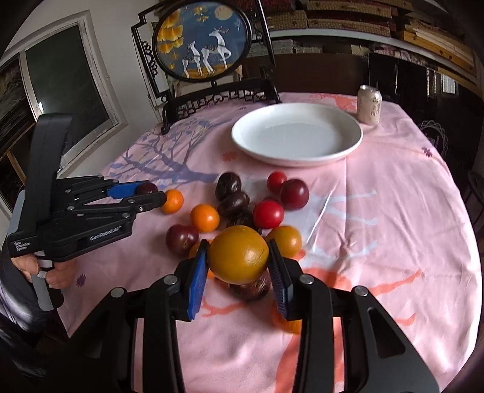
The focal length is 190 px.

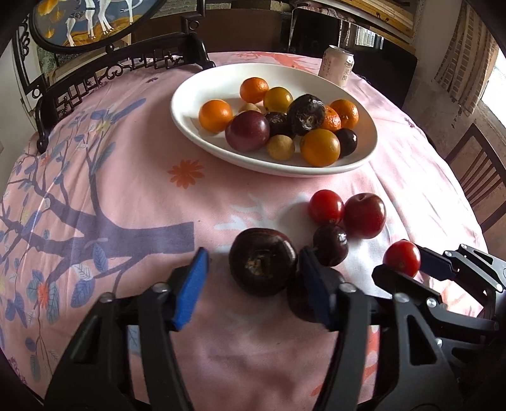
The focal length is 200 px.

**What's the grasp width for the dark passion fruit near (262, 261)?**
The dark passion fruit near (262, 261): about 4.1 cm.

